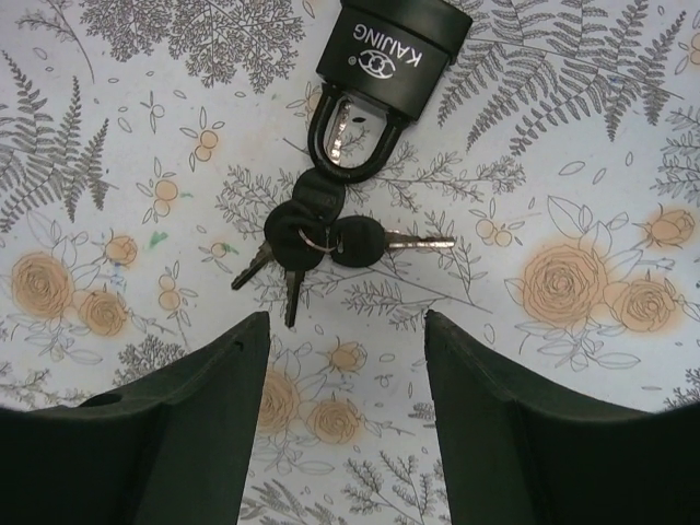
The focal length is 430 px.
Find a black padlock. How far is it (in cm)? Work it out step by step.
Position in the image: (387, 55)
Endpoints: (319, 60), (424, 106)
Size in pixels = sqrt((424 - 319)**2 + (106 - 60)**2) = 115 px
Real size ~ 5.2 cm
Depth = focal length * real size / size in pixels = 430 * 5.2 / 115 = 19.4 cm
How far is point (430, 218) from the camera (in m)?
0.218
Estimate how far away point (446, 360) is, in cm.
11.4
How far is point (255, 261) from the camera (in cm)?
22.7
